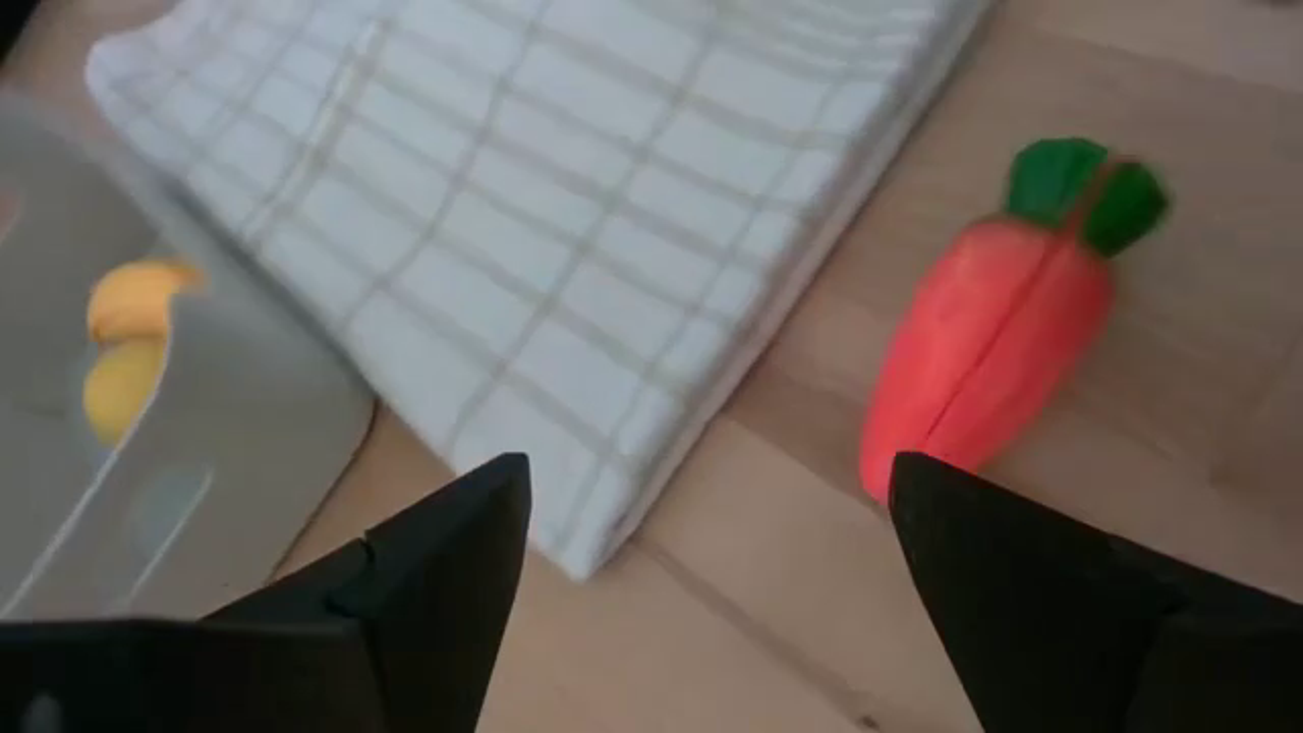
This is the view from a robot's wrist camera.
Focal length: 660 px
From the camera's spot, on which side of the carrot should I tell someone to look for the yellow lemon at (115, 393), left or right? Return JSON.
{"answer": "left"}

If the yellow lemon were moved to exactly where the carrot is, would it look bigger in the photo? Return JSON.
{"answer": "yes"}

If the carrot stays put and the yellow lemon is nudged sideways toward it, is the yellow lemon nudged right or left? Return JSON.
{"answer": "right"}

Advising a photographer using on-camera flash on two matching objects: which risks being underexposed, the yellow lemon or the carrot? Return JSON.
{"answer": "the yellow lemon"}

